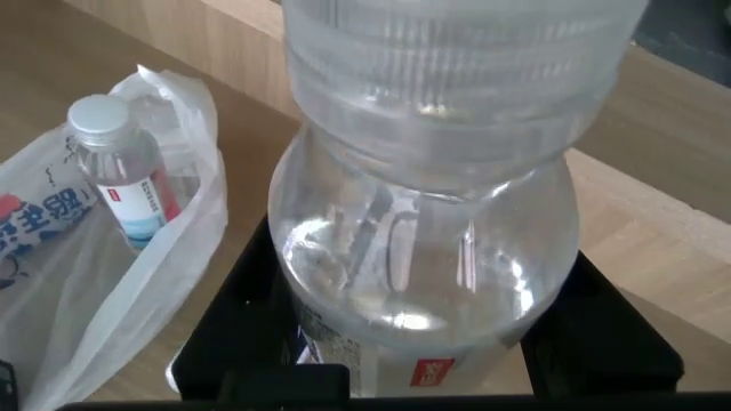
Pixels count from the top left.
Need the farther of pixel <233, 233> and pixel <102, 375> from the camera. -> The farther one is pixel <233, 233>.
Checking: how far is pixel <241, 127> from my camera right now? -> Close to 50 cm.
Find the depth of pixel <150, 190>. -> Roughly 32 cm from the viewpoint.
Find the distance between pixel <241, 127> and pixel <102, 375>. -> Estimated: 31 cm.
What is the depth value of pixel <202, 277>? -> Roughly 40 cm.
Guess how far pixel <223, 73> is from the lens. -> Its depth is about 49 cm.
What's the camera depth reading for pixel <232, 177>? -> Approximately 47 cm.
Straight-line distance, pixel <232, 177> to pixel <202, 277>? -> I get 14 cm.
